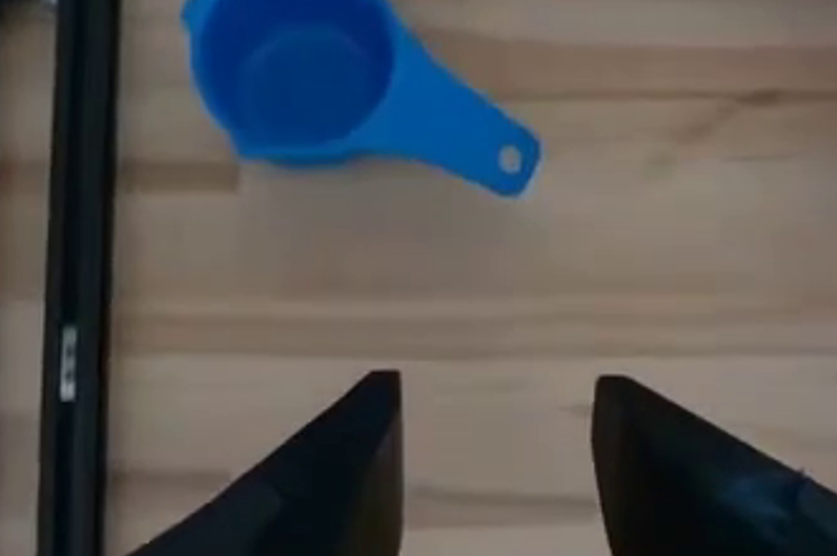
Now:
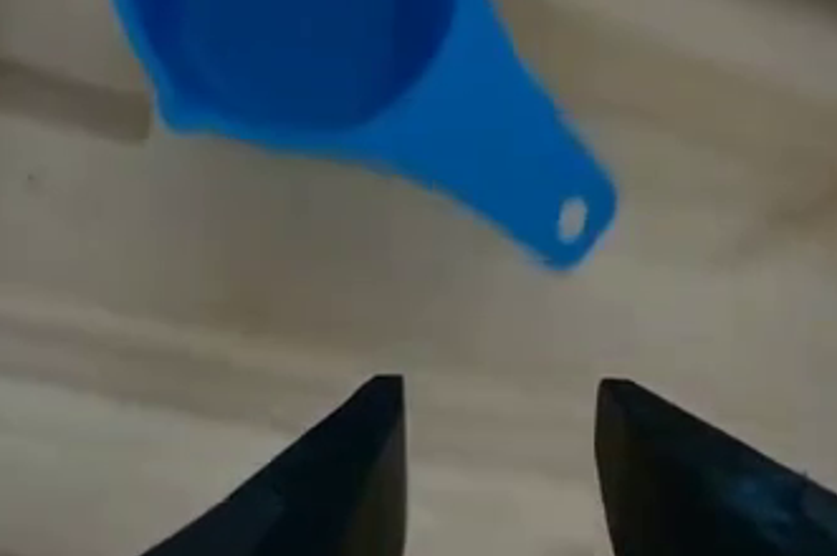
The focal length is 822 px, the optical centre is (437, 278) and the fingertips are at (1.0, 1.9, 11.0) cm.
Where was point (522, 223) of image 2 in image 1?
[473, 169]
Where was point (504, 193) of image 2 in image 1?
[455, 152]
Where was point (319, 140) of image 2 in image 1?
[332, 145]
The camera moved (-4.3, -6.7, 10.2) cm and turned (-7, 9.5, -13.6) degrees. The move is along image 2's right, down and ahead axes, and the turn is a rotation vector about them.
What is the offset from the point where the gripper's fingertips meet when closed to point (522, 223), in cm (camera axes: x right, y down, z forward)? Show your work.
In image 1: (473, 169)
Lens distortion: small
With the camera's turn undone = (473, 169) rotated by (7, -9.5, 13.6) degrees = (374, 60)
Parallax in y = 60 - 223 = -163 px
Pixels from centre = 60 - 278 = -218 px
Depth = (focal length × move down - pixels from centre × move ahead) / parallax = (822 × (-6.7) - (-218) × 10.2) / (-163) = (-5507.4 - (-2223.6)) / (-163) = -3283.8 / (-163) = 20.1 cm
Right of the camera = (x - centre x) × depth / focal length = (522 - 437) × 20.1 / 822 = 2.1 cm
Down from the camera = (y - centre y) × depth / focal length = (223 - 278) × 20.1 / 822 = -1.3 cm
From the fingertips = (right, down, depth) - fingertips = (2.1, -1.3, 20.1) - (1.0, 1.9, 11.0) = (1.1, -3.2, 9.1) cm
Would closing now pinch that exact spot? no
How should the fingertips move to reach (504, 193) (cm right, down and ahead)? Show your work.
In image 1: (455, 152)
Lens distortion: small
With the camera's turn undone = (455, 152) rotated by (7, -9.5, 13.6) degrees = (360, 38)
Parallax in y = 38 - 193 = -155 px
Pixels from centre = 38 - 278 = -240 px
Depth = (focal length × move down - pixels from centre × move ahead) / parallax = (822 × (-6.7) - (-240) × 10.2) / (-155) = (-5507.4 - (-2448)) / (-155) = -3059.4 / (-155) = 19.7 cm
Right of the camera = (x - centre x) × depth / focal length = (504 - 437) × 19.7 / 822 = 1.6 cm
Down from the camera = (y - centre y) × depth / focal length = (193 - 278) × 19.7 / 822 = -2.0 cm
From the fingertips = (right, down, depth) - fingertips = (1.6, -2.0, 19.7) - (1.0, 1.9, 11.0) = (0.6, -3.9, 8.7) cm
Would closing now pinch that exact spot? no
